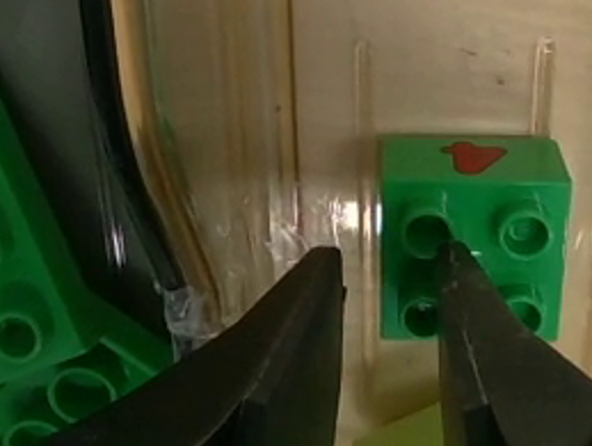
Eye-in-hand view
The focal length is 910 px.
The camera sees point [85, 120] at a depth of 17cm.
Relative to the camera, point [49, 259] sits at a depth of 16cm.
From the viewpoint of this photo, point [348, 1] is 16cm away.
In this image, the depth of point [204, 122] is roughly 17cm.
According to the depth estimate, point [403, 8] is 16cm from the camera.
